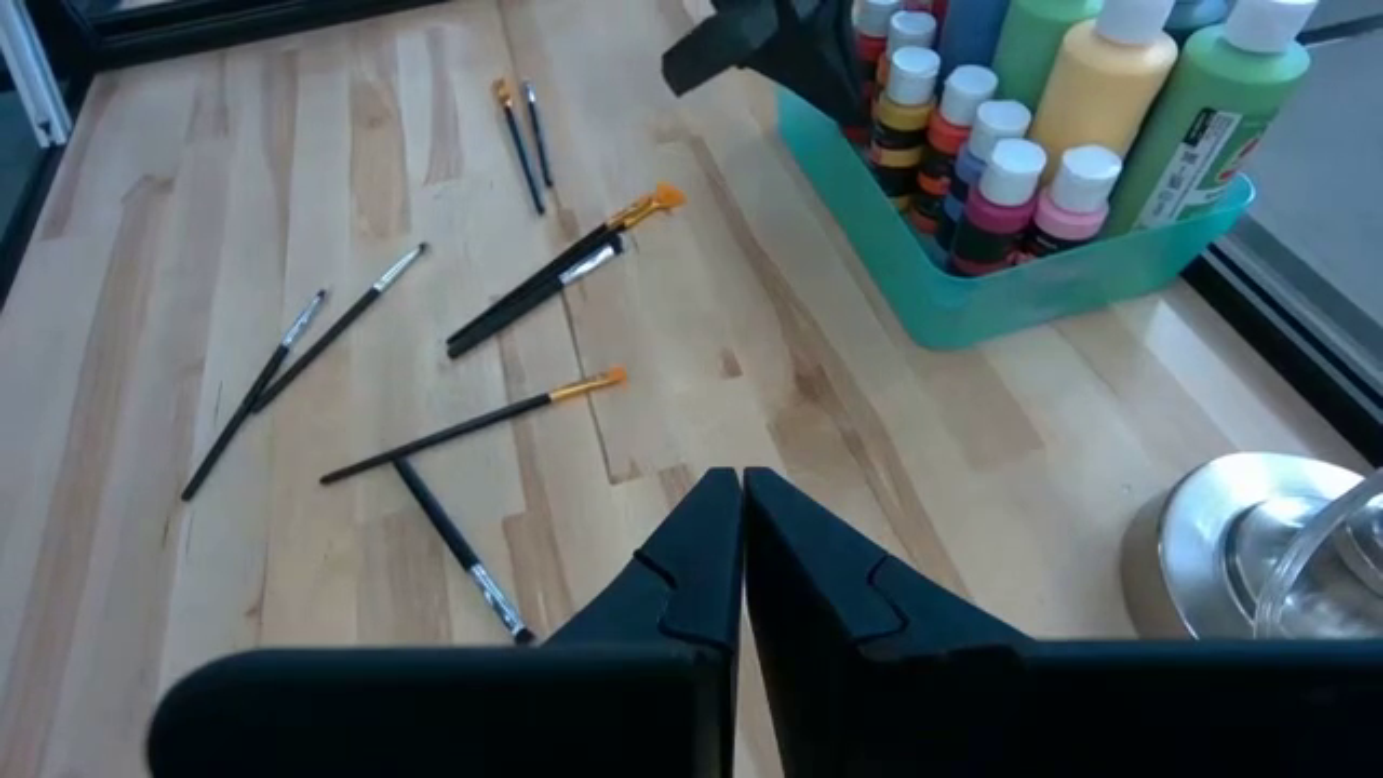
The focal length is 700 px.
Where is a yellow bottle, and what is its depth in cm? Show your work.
Pixel: (1116, 57)
Endpoints: (1055, 64), (1146, 109)
Apparent size = √((1146 − 1055)² + (109 − 64)²) = 102 px
Physical size ≈ 4.7 cm
Depth = focal length × physical size ÷ apparent size = 700 × 4.7 ÷ 102 = 32.3 cm
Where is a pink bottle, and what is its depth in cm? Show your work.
Pixel: (1001, 204)
Endpoints: (967, 198), (1028, 219)
Apparent size = √((1028 − 967)² + (219 − 198)²) = 65 px
Physical size ≈ 3.2 cm
Depth = focal length × physical size ÷ apparent size = 700 × 3.2 ÷ 65 = 34.5 cm
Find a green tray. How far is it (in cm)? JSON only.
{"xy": [954, 310], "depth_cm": 35.9}
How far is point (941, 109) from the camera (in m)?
0.39
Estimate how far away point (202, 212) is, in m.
0.51
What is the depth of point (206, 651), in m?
0.32
